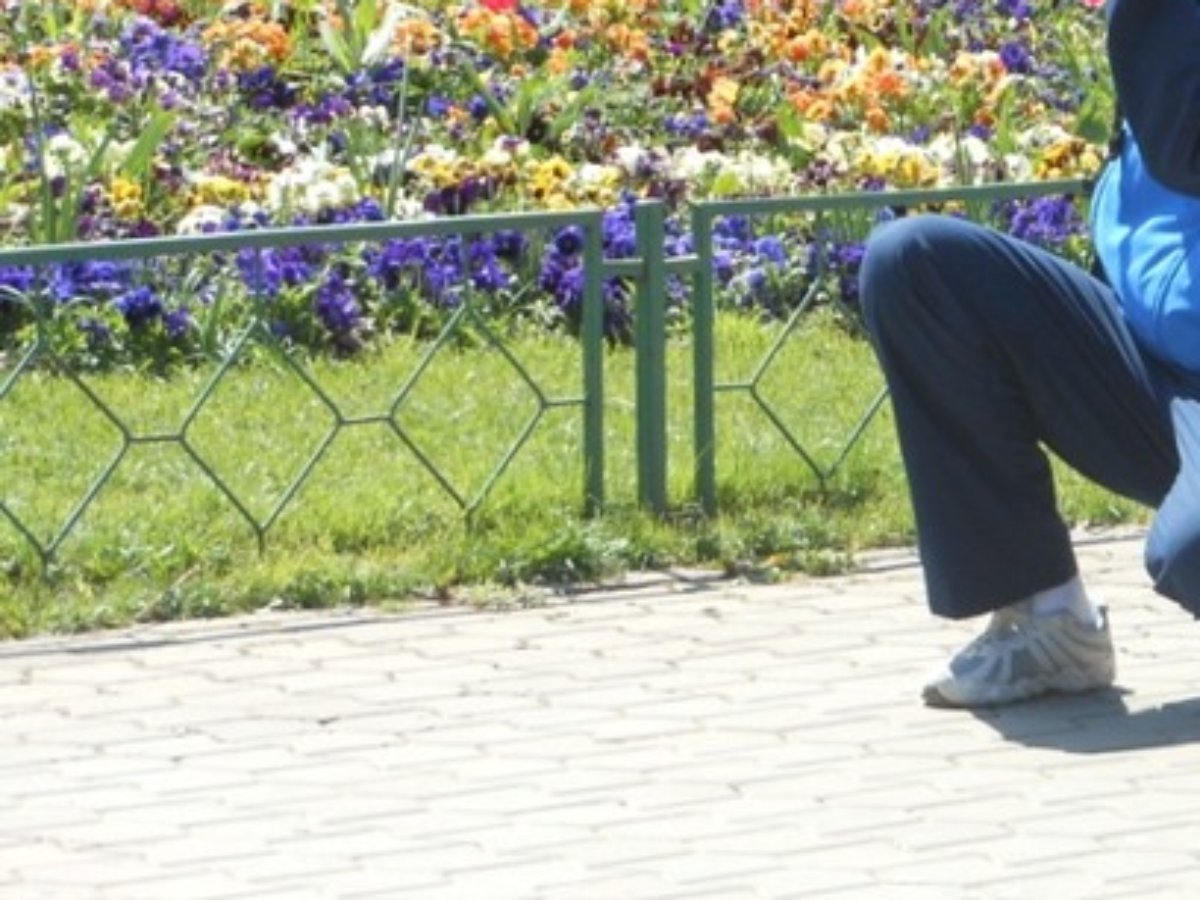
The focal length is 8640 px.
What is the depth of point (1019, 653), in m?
9.57
